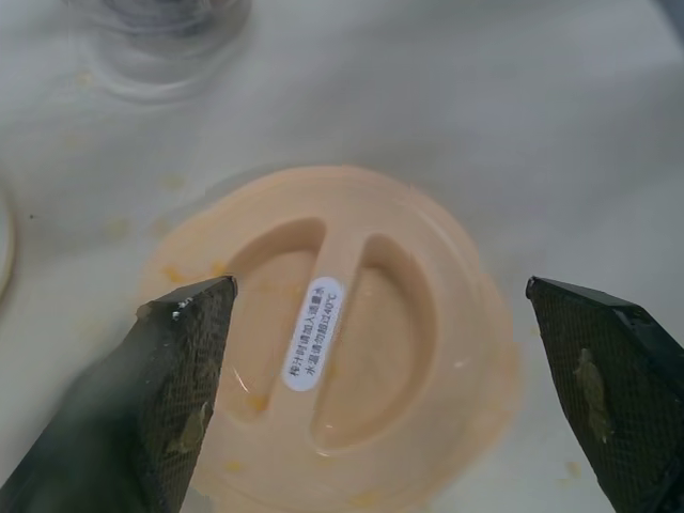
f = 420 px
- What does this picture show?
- A round, peach-coloured plastic lid with a white label printed in Chinese sits on a pale surface with orange-yellow spots, between two dark gripper fingers, with part of a clear object at the top left.
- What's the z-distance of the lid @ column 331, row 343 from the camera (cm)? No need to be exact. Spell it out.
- fifteen centimetres
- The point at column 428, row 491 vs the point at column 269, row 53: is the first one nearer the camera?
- yep
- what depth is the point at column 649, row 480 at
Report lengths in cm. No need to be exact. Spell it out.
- six centimetres
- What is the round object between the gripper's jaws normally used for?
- Covering a container
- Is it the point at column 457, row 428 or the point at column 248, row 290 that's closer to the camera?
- the point at column 457, row 428
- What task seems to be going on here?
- The gripper seems to be reaching to grasp the peach-coloured lid.
